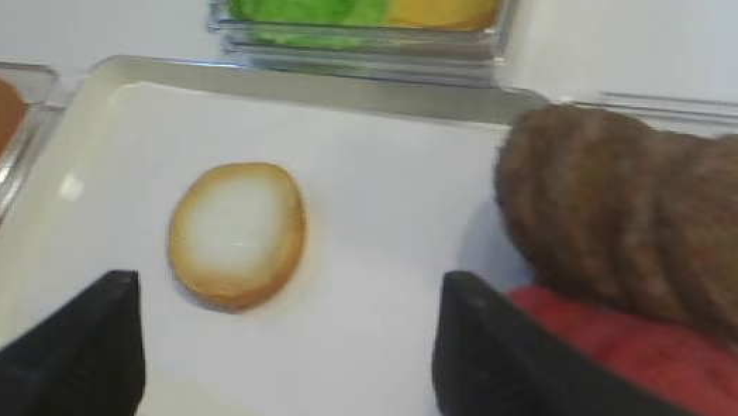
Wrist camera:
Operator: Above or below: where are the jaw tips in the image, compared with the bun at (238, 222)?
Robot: Below.
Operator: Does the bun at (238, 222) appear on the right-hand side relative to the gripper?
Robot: No.
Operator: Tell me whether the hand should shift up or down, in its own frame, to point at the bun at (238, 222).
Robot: Down.
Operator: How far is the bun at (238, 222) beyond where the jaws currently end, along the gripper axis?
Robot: 28.4 centimetres.
